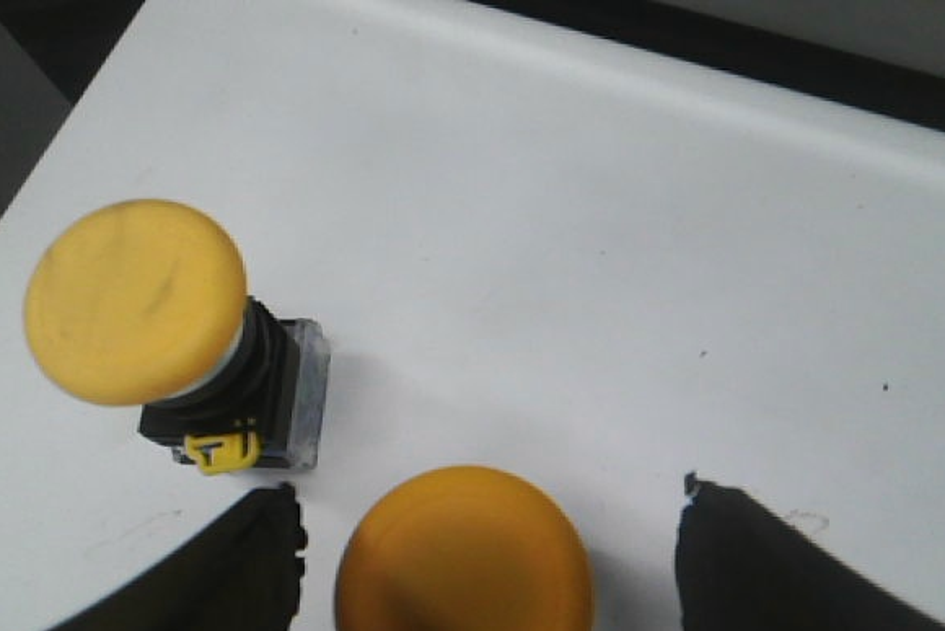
* **distance camera to the yellow button @ column 137, row 294:** 136 mm
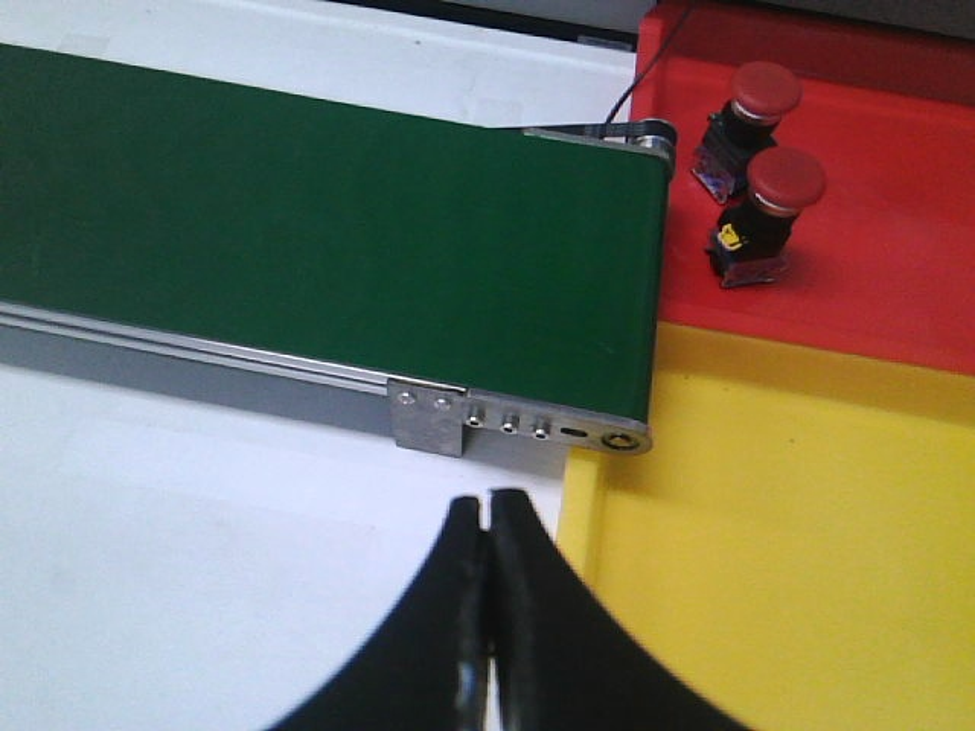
* **distance camera to the yellow tray @ column 783, row 552:** 356 mm
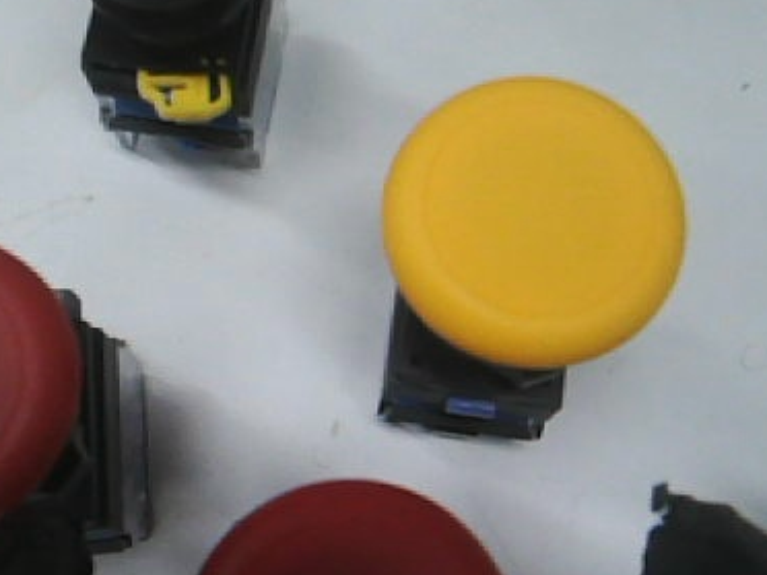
* **distance camera to the yellow button @ column 535, row 205:** 125 mm
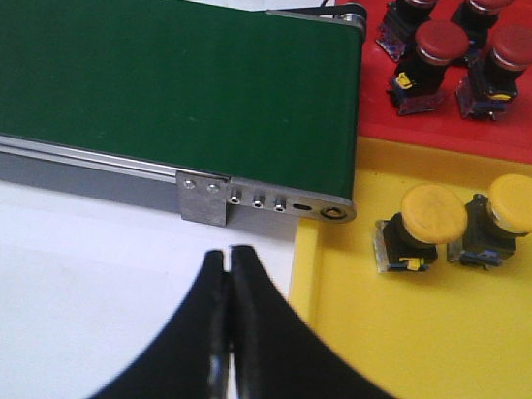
* **distance camera to the red tray @ column 510, row 138:** 399 mm
